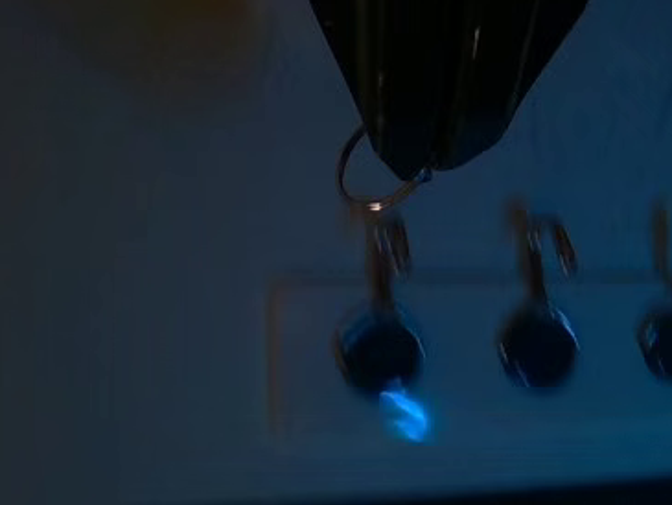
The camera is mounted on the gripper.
Operator: I'd like to know the distance between the spot at pixel (x=586, y=404) and the end hook @ (x=380, y=246). A rough figure will do.
Robot: 7 cm
Operator: I'd like to know the distance between the spot at pixel (x=595, y=343) and the spot at pixel (x=641, y=185). A rough figure will do.
Robot: 5 cm
Operator: I'd like to know the distance between the spot at pixel (x=284, y=362) and the spot at pixel (x=273, y=288). A rough figure will do.
Robot: 2 cm
Operator: I'd like to know the distance between the spot at pixel (x=602, y=349) and the spot at pixel (x=463, y=402). A rough figure will do.
Robot: 4 cm
Operator: what is distance of the end hook @ (x=380, y=246) to the camera
A rough figure will do.
Robot: 18 cm
Operator: How far away from the viewer does the spot at pixel (x=273, y=288) sit? A rough figure will do.
Robot: 18 cm
